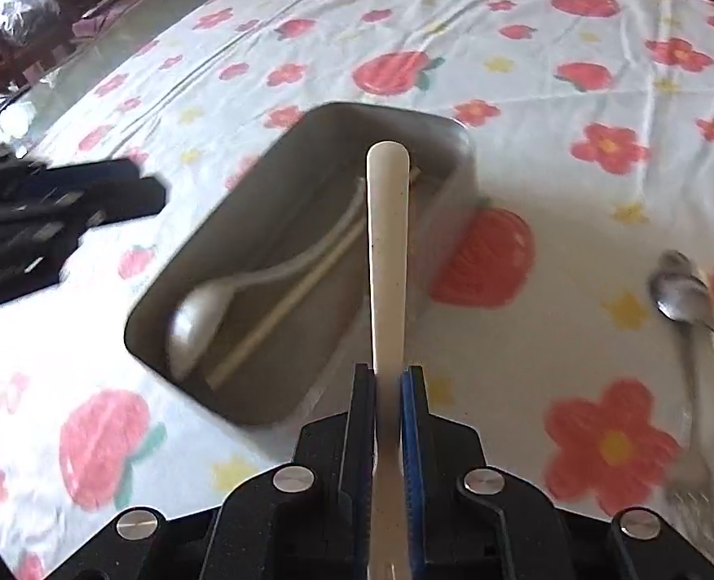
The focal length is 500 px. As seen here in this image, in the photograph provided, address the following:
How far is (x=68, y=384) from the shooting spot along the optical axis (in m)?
0.298

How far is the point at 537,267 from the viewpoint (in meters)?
0.268

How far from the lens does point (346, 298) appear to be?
0.286m

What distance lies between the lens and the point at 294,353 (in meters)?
0.273

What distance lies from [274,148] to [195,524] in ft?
0.852

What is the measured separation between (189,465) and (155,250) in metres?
0.173

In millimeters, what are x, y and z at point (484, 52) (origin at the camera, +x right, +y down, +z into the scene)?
(116, -218, 415)

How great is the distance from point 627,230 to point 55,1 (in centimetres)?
192.3

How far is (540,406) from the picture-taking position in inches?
8.78

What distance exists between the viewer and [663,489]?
0.597 ft

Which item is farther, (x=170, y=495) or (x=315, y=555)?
(x=170, y=495)

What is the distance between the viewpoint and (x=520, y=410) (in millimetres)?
224

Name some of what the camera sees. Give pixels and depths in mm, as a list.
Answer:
- metal tray (260, 166): 296 mm
- spoon (203, 317): 263 mm
- white-handled fork (388, 280): 135 mm

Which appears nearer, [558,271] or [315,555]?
[315,555]

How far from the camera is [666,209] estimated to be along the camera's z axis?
268 mm

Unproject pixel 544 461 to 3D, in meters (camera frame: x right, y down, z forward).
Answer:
(0.084, 0.079, 0.207)

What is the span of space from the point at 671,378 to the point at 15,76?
6.295 feet

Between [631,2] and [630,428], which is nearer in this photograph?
[630,428]
